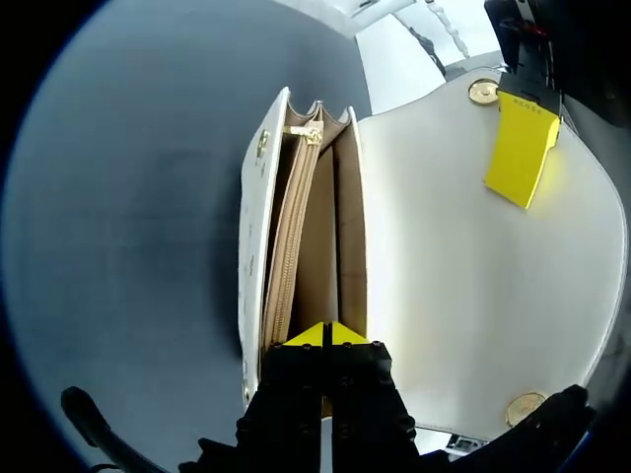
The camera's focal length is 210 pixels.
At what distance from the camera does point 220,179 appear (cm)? approximately 17.3 centimeters
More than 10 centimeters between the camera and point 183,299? yes
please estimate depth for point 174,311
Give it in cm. approximately 13.7 centimeters
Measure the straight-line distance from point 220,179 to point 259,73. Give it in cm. approximately 16.8 centimeters
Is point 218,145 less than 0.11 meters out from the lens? no
